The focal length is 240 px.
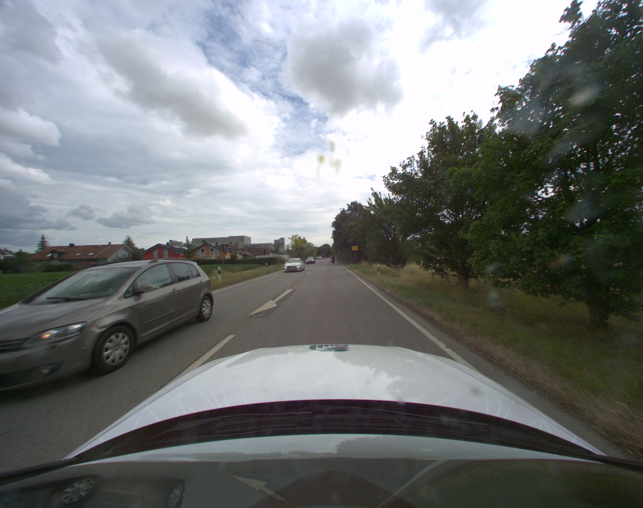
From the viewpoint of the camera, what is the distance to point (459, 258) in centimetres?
894

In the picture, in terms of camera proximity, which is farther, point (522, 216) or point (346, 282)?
point (346, 282)

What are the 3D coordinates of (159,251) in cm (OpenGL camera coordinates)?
(-4096, 50, -6201)

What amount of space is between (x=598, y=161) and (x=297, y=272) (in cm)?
2096

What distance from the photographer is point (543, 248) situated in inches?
170

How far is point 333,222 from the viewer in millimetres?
45719

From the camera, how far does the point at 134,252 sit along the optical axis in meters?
68.0

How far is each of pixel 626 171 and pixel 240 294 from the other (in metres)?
11.2

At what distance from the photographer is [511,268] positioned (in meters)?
5.33

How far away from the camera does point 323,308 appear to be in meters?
6.76

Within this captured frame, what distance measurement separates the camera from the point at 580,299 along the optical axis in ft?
16.0

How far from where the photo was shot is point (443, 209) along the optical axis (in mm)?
9047

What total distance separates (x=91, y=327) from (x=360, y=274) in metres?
16.1

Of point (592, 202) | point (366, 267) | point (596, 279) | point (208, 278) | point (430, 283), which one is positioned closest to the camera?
point (592, 202)

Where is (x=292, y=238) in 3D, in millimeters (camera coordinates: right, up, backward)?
(-6946, 3861, -59900)

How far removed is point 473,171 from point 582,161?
1724 millimetres

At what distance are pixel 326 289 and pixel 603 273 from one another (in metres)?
8.27

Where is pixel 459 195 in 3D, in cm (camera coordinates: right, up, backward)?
(443, 183, -764)

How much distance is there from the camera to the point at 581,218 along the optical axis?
4.05 meters

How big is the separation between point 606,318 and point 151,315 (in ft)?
27.5

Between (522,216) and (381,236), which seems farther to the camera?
(381,236)

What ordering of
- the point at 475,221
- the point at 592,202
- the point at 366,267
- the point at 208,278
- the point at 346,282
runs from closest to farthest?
the point at 592,202, the point at 475,221, the point at 208,278, the point at 346,282, the point at 366,267
